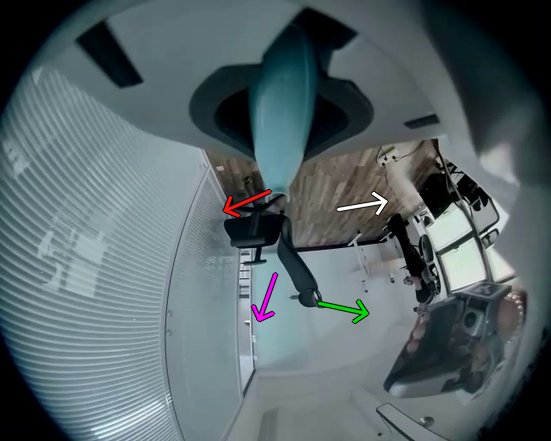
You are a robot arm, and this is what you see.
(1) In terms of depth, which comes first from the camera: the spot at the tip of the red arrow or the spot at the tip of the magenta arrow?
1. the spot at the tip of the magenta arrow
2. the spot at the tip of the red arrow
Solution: 2
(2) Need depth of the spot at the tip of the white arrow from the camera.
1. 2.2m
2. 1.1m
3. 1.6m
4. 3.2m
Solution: 3
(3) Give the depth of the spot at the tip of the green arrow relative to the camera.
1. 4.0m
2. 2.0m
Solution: 2
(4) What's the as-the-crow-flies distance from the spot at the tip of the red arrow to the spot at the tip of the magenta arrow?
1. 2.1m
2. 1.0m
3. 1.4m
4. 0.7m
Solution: 1
